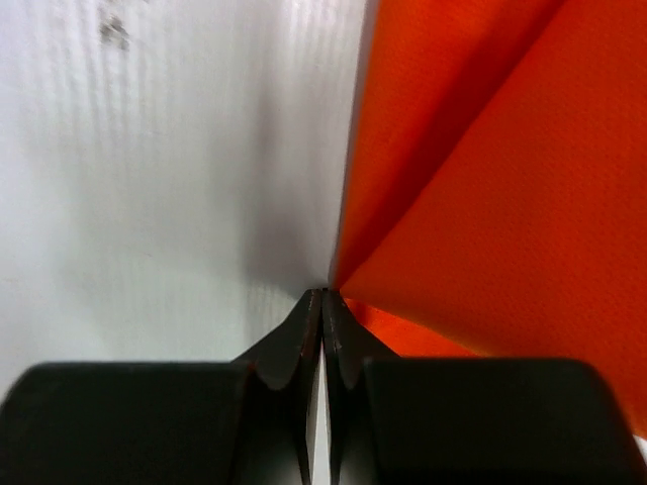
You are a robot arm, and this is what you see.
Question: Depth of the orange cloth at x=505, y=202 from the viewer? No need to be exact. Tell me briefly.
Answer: Close to 0.12 metres.

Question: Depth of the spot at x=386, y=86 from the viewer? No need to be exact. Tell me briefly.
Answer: Close to 0.11 metres.

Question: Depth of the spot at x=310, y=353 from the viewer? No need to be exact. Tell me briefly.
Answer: Close to 0.09 metres.

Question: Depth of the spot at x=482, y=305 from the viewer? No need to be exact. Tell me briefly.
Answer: Close to 0.12 metres.

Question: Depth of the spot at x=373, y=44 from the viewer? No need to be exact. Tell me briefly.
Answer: Close to 0.11 metres.

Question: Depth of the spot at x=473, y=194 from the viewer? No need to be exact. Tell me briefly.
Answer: Close to 0.12 metres.

